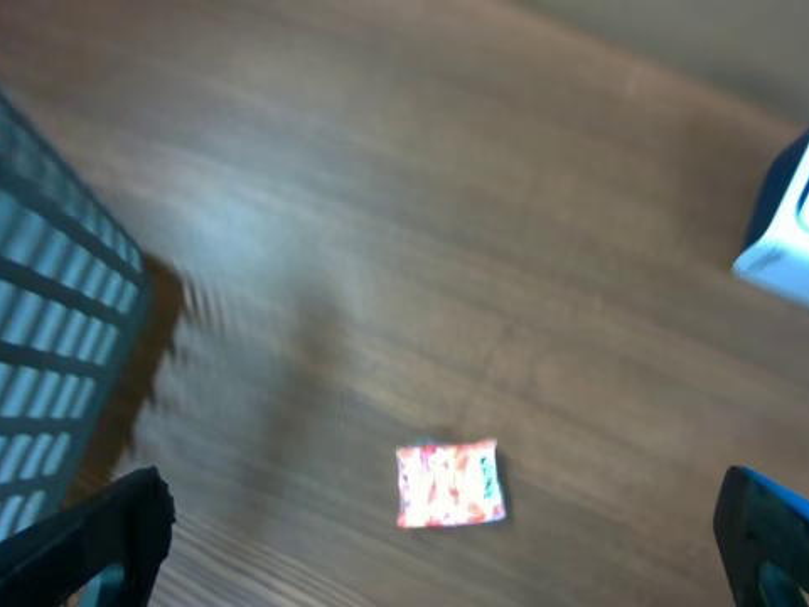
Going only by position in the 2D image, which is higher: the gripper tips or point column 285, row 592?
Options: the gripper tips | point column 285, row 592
the gripper tips
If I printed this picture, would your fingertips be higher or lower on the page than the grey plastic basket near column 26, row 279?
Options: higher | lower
lower
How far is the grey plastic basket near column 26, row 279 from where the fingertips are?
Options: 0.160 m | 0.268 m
0.268 m
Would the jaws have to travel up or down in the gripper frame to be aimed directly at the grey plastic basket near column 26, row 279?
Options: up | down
down
